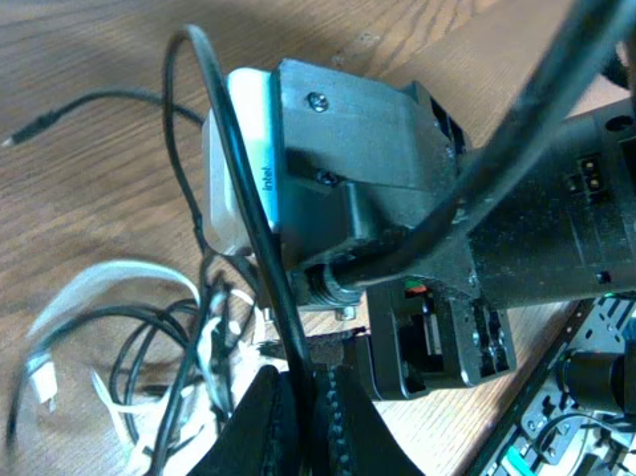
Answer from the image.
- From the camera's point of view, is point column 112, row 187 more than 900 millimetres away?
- No.
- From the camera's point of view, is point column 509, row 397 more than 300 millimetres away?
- Yes.
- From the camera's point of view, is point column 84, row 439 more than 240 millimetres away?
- Yes.
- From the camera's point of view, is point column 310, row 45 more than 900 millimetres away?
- No.
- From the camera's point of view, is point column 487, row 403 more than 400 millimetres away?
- Yes.
